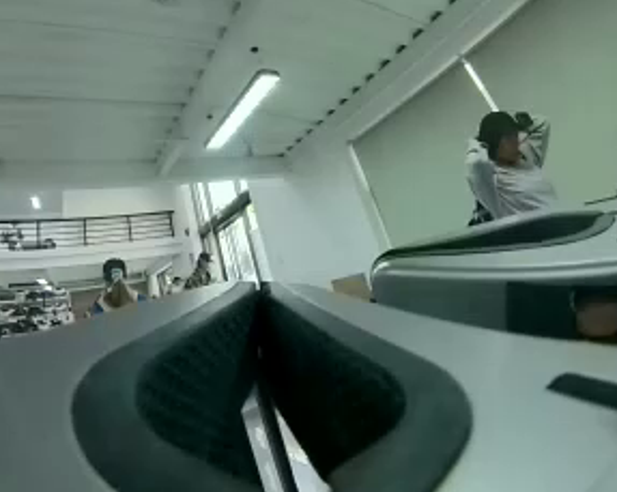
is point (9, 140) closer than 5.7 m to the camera yes
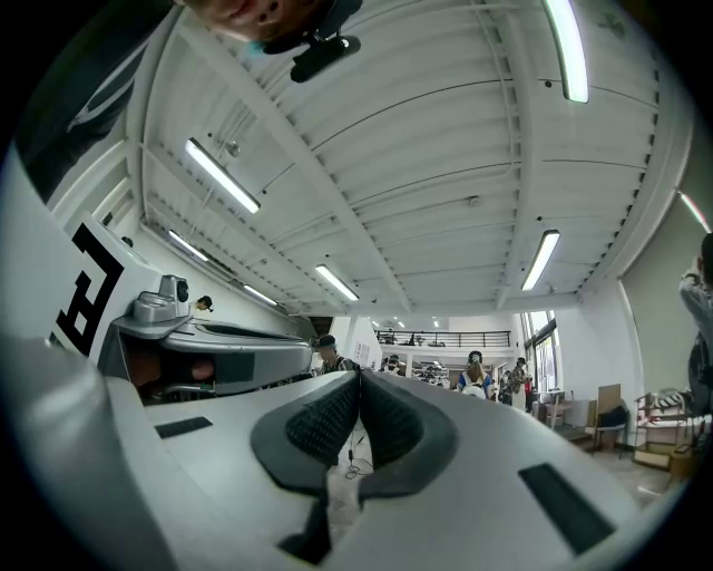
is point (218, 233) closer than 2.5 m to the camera no
